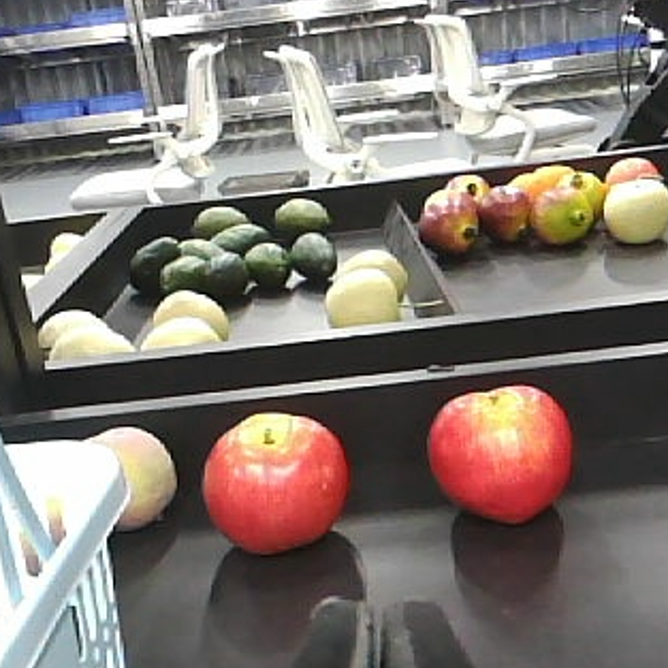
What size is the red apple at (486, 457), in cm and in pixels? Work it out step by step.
Actual size: about 9.3 cm
Edges: (432, 466), (569, 446)
Apparent size = sqrt((569 - 432)^2 + (466 - 446)^2) = 138 px
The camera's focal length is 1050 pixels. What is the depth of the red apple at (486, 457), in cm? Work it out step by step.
Distance from the camera = focal length * actual size / apparent size = 1050 * 9.3 / 138 = 70.8 cm
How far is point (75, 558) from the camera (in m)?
0.44
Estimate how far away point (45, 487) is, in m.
0.54
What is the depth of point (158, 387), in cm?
91.9
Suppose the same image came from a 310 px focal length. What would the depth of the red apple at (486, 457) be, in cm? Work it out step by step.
Distance from the camera = focal length * actual size / apparent size = 310 * 9.3 / 138 = 20.9 cm
